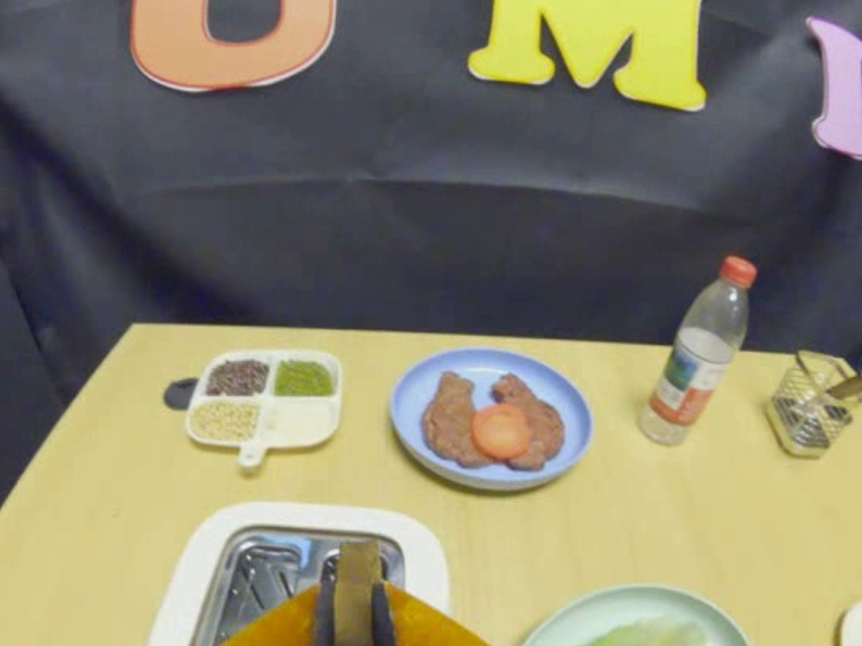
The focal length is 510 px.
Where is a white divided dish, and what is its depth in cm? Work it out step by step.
Pixel: (293, 419)
Opposite edges: (186, 409), (339, 409)
Apparent span = 339 - 186 = 153 px
Actual span ≈ 15.5 cm
Depth = focal length × actual span / apparent span = 510 × 15.5 / 153 = 51.7 cm
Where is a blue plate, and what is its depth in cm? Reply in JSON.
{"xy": [476, 363], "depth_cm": 57.1}
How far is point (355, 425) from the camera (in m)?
0.52
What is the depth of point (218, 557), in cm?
20.6
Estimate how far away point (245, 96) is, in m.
0.56
